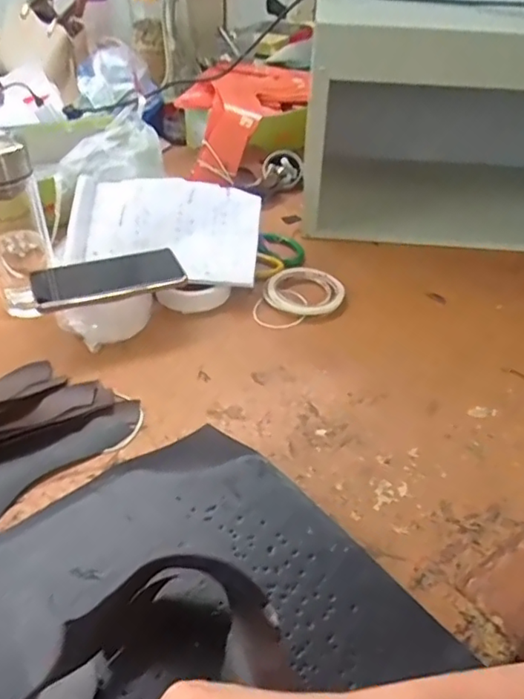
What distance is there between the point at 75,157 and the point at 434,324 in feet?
1.688

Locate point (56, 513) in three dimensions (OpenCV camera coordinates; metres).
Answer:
(-0.164, 0.130, 0.470)

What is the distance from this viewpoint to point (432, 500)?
50.9cm

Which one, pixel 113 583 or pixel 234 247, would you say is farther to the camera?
pixel 234 247

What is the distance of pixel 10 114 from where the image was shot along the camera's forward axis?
1.124m

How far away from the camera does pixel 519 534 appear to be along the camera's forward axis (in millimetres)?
480

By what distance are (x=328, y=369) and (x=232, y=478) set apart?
192mm

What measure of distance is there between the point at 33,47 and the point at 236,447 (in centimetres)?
111.4

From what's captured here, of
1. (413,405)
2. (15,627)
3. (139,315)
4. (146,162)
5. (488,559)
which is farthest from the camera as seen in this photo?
(146,162)

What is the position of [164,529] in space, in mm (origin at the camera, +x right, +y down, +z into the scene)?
(-76, 140, 459)

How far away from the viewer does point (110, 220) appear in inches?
29.11

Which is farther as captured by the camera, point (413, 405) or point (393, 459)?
point (413, 405)

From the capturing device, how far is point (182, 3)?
48.26 inches

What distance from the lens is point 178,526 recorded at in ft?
1.513

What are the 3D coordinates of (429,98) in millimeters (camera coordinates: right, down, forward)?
(238, -358, 841)

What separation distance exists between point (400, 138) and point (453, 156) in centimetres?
10.4

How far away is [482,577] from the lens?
0.451m

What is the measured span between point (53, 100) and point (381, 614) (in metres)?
1.077

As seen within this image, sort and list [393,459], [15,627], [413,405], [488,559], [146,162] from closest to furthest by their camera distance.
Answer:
[15,627] → [488,559] → [393,459] → [413,405] → [146,162]

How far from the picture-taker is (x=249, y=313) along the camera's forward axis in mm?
707

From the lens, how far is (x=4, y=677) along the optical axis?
1.224ft

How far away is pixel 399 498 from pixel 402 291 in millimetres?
319

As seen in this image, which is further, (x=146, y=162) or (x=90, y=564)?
(x=146, y=162)
